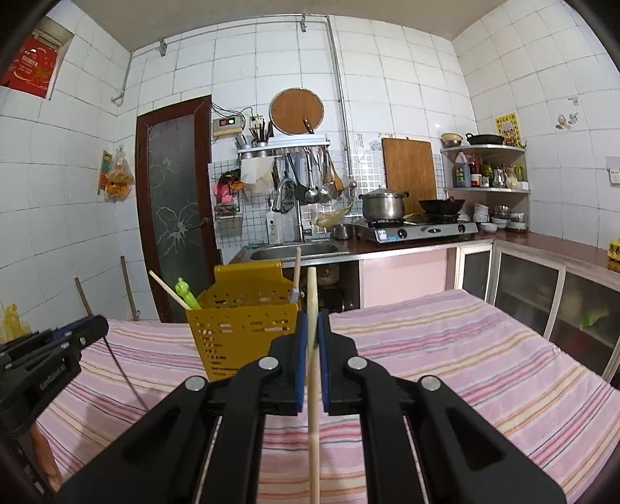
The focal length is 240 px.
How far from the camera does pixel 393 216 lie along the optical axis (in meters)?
1.231

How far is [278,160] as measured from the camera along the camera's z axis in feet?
4.744

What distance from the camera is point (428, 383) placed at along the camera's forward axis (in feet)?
0.199

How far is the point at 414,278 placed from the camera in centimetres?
119.5

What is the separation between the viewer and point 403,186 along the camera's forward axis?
1.602 meters

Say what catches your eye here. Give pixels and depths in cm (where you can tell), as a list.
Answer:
- wooden chopstick [313,387]: 10.5 cm
- pot [383,207]: 122.5 cm
- sink [294,248]
- dark door [174,209]: 151.0 cm

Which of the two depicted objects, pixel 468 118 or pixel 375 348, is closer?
pixel 375 348

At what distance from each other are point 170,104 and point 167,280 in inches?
54.04

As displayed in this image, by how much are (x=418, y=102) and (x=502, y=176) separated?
89.0 centimetres

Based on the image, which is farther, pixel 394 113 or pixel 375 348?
pixel 394 113

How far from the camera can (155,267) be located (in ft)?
5.159

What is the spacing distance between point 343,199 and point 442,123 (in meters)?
1.148

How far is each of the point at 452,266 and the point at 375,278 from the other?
1.620ft

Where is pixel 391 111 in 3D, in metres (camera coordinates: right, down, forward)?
(0.618, -1.086, 1.509)

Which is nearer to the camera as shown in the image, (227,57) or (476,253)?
(476,253)

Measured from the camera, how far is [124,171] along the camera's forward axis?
51.01 inches

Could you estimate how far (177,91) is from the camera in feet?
4.265

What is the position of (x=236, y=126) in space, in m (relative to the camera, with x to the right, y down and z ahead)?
(-0.500, -0.864, 1.392)
